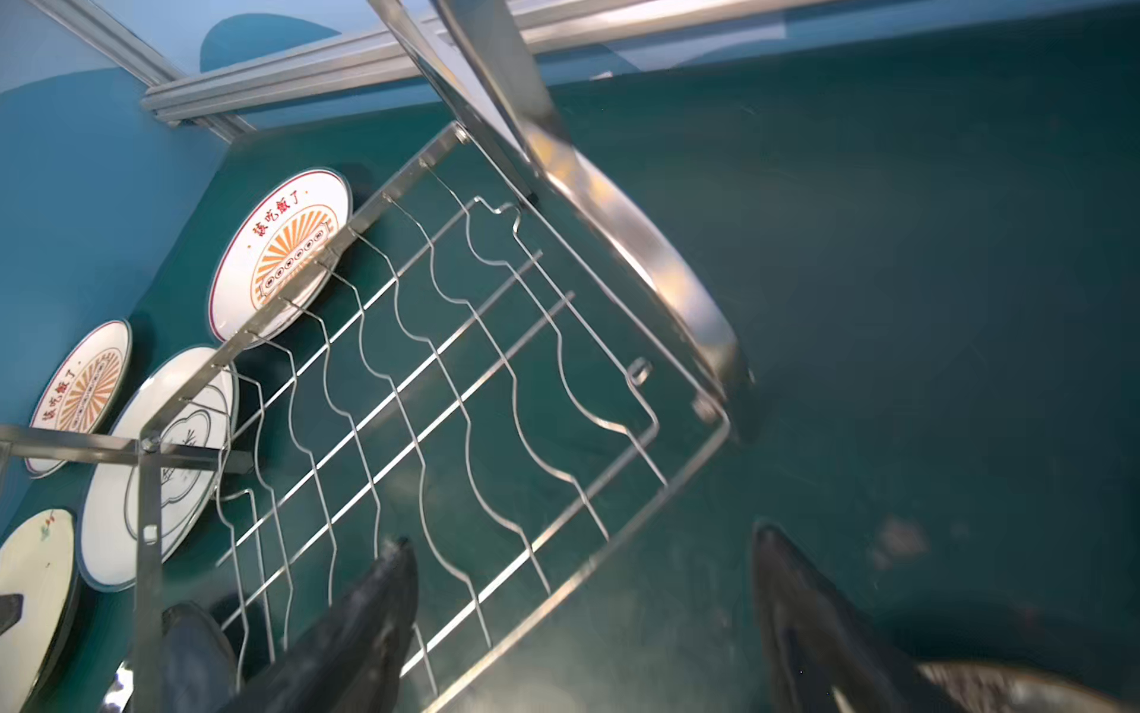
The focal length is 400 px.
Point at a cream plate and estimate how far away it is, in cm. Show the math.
Location: (298, 216)
Opposite edges: (208, 307), (339, 176)
Size in the image = sqrt((339 - 208)^2 + (307 - 176)^2) = 185 px
Physical size: about 19.4 cm
Distance = focal length * physical size / size in the image = 400 * 19.4 / 185 = 41.9 cm
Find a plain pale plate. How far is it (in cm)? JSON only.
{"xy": [108, 521], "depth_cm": 37.0}
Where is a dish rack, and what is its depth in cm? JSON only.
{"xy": [493, 399], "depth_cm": 27.1}
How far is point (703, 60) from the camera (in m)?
0.31
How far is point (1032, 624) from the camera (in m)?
0.15
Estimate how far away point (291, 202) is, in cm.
44.6
